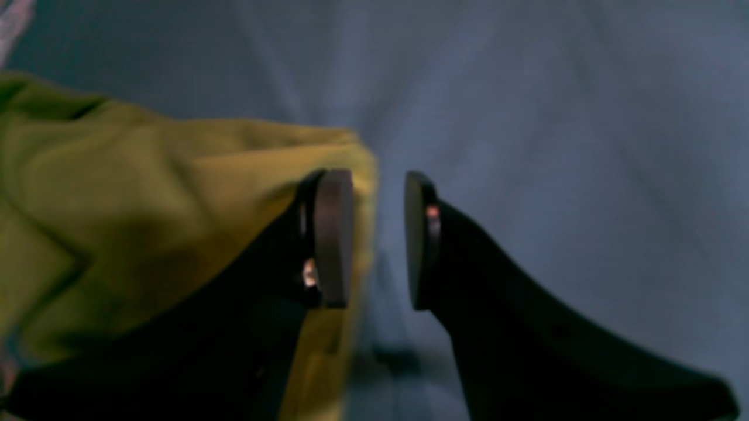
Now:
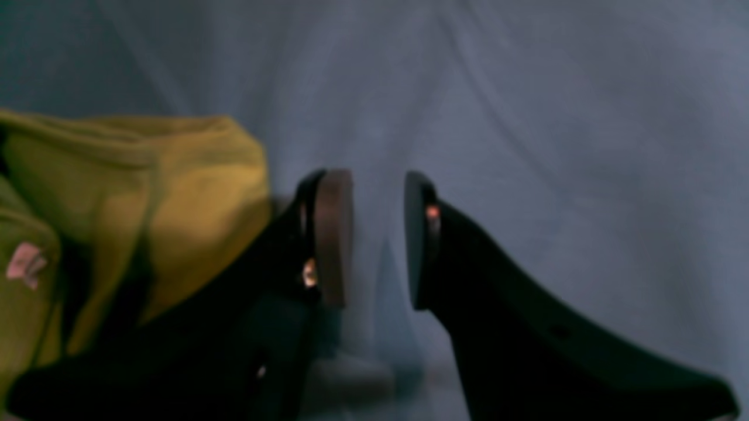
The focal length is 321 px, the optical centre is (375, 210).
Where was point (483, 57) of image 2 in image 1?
[608, 95]
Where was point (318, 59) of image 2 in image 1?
[429, 82]
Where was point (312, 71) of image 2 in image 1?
[422, 93]
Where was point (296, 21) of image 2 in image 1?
[411, 44]
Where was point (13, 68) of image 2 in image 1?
[145, 65]
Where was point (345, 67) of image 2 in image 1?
[456, 92]
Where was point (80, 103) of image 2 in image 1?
[200, 102]
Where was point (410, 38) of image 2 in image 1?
[528, 70]
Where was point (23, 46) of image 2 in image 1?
[157, 47]
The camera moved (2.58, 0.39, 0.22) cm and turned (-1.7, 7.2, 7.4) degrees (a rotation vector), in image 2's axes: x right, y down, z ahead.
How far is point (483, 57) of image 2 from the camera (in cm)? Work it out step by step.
Same point in image 1: (608, 95)
Lens distortion: small
Without the rotation = (608, 95) rotated by (1.7, -7.2, -7.4) degrees = (538, 68)
Parallax in x = 538 - 483 = 55 px
Pixels from centre = 538 - 375 = 163 px
Depth = (focal length * move right - pixels from centre * move ahead) / parallax = (321 * 2.58 - 163 * 0.22) / 55 = (828.18 - 35.86) / 55 = 792.32 / 55 = 14.4 cm
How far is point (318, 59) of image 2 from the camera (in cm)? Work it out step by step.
Same point in image 1: (429, 82)
Lens distortion: small
Without the rotation = (429, 82) rotated by (1.7, -7.2, -7.4) degrees = (371, 69)
Parallax in x = 371 - 318 = 53 px
Pixels from centre = 371 - 375 = -4 px
Depth = (focal length * move right - pixels from centre * move ahead) / parallax = (321 * 2.58 - (-4) * 0.22) / 53 = (828.18 - (-0.88)) / 53 = 829.06 / 53 = 15.6 cm
